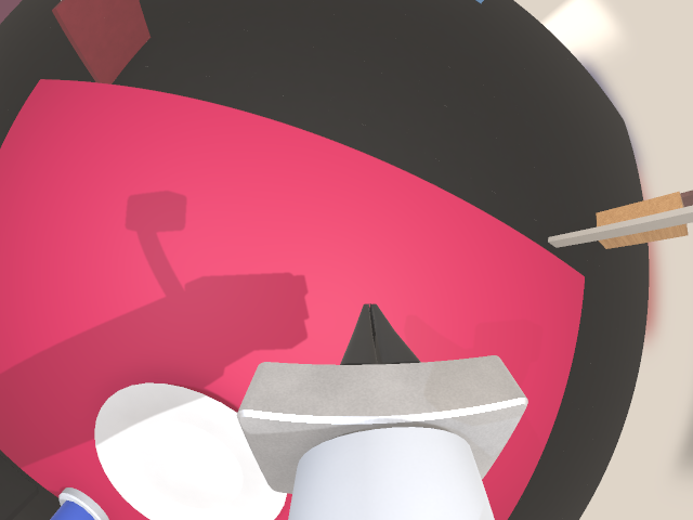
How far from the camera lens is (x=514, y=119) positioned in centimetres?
143.6

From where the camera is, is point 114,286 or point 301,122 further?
point 301,122

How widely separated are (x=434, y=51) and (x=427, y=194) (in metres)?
1.64

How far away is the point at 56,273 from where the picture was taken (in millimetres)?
194

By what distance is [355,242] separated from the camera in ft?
0.97

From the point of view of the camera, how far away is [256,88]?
39.09 inches

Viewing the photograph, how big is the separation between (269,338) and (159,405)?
145 millimetres

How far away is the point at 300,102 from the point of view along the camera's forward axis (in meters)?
1.04

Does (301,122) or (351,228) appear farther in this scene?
(301,122)

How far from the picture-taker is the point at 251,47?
39.55 inches

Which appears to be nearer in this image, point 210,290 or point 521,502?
point 210,290

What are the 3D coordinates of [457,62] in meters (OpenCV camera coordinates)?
(0.720, -1.282, 1.358)

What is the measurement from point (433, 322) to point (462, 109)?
1.46 metres

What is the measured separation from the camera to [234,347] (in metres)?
0.25

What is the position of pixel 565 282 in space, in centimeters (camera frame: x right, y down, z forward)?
(41.2, 4.2, 40.0)

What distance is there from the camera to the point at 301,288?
0.901 ft

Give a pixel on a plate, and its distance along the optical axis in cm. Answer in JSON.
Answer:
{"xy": [181, 456], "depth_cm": 21.2}

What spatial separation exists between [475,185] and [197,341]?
1.36 metres
